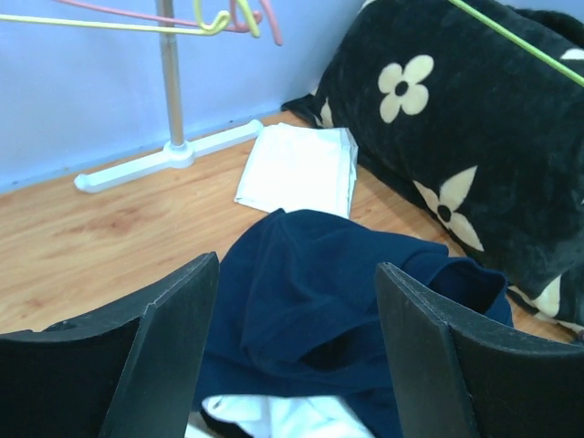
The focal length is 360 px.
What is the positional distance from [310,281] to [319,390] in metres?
0.096

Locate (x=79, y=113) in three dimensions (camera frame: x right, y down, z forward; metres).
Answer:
(-0.384, -0.192, 0.622)

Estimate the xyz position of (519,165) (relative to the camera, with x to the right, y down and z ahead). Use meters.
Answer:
(0.304, -0.078, 0.484)

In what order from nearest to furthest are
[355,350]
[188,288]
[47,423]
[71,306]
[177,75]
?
[47,423]
[188,288]
[355,350]
[71,306]
[177,75]

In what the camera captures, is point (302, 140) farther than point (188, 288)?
Yes

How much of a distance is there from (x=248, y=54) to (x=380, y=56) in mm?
273

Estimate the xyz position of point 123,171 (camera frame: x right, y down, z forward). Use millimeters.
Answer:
(-318, -93, 647)

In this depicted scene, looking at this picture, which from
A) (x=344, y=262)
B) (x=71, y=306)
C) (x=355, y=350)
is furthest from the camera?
(x=71, y=306)

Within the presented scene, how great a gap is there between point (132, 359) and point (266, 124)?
2.558 ft

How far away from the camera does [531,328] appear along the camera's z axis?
22.30 inches

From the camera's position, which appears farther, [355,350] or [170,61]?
[170,61]

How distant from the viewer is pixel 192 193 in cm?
65.7

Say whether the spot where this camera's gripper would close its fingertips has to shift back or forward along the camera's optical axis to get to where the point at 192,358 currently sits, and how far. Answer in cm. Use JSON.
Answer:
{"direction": "back", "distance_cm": 3.3}

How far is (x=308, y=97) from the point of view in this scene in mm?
878

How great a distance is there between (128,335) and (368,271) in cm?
24.2

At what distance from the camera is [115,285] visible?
53.2cm

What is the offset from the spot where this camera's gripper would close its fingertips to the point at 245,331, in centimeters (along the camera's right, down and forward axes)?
(-4.1, 7.1, 14.1)

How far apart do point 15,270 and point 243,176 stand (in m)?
0.388

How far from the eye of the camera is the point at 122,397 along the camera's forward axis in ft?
0.232

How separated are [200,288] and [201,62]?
0.668m

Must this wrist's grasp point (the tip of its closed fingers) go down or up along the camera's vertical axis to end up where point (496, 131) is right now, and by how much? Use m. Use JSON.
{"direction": "up", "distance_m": 0.146}

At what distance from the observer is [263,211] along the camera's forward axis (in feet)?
2.132

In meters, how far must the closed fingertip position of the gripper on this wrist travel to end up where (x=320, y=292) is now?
0.122

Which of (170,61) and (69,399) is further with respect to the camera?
(170,61)

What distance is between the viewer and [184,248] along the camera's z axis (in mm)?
585

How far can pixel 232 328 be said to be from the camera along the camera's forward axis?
12.59 inches

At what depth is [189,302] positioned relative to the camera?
0.368 ft
